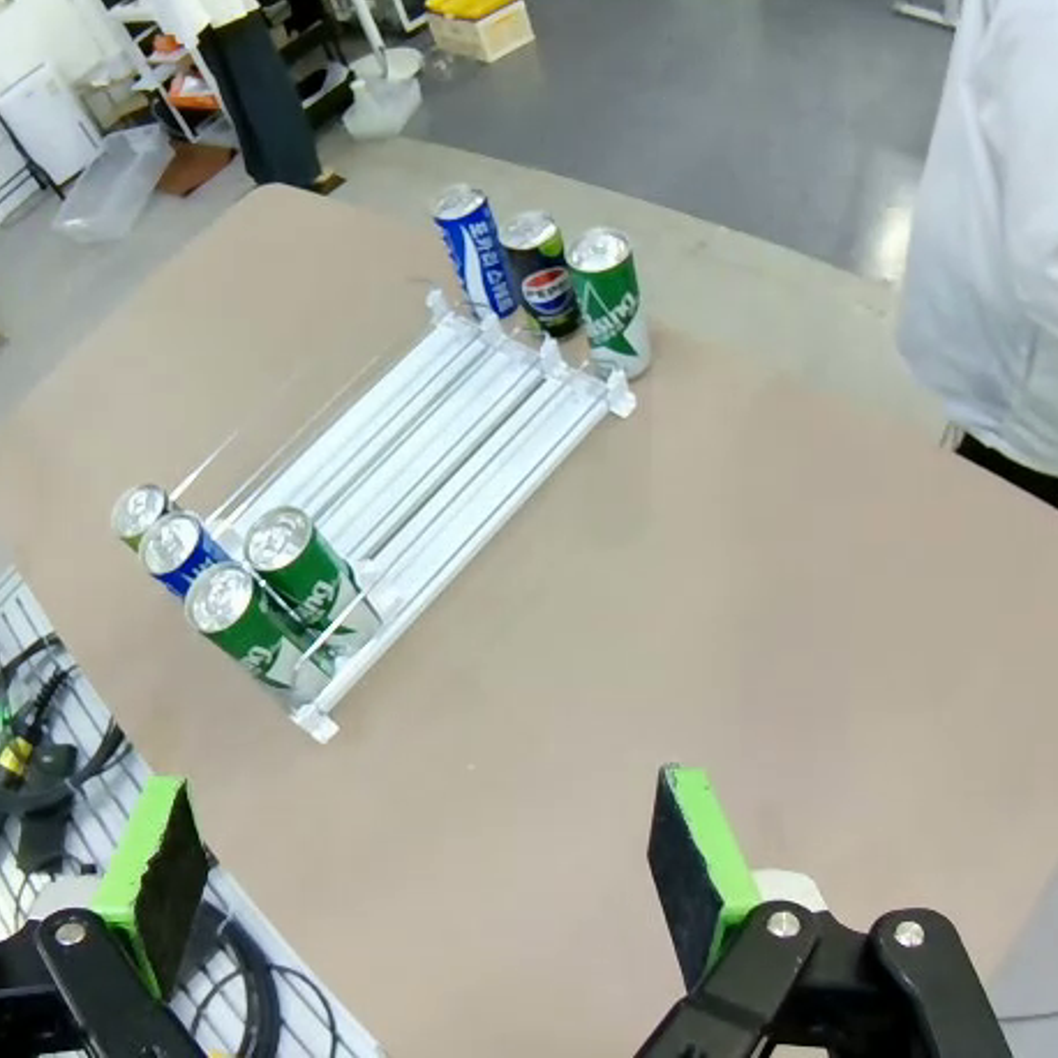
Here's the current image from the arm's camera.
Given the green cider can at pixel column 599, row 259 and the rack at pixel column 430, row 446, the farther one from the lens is the rack.
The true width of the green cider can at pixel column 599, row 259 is 0.05 meters.
